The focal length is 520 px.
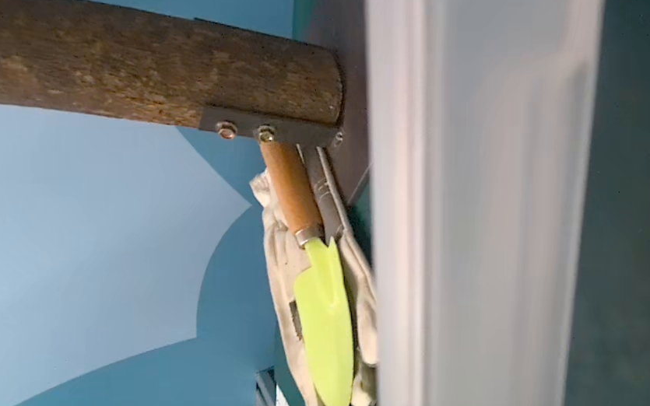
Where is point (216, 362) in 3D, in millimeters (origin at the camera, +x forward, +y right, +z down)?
(541, -102, 150)

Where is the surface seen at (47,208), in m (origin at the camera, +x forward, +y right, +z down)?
(0.472, -0.211, 0.008)

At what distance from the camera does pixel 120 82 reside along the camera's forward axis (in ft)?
0.949

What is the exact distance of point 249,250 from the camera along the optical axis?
1.711ft

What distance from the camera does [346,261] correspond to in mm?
303

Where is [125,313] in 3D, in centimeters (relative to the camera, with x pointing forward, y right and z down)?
(50.8, -17.1, 9.5)

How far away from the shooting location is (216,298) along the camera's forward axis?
20.65 inches

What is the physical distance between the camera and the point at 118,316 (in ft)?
1.663

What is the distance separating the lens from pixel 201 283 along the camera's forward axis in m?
0.518

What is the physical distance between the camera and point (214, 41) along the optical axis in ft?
0.988

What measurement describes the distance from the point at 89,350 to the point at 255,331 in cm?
14.2

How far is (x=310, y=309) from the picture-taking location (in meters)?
0.341

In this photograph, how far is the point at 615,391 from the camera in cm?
13.3
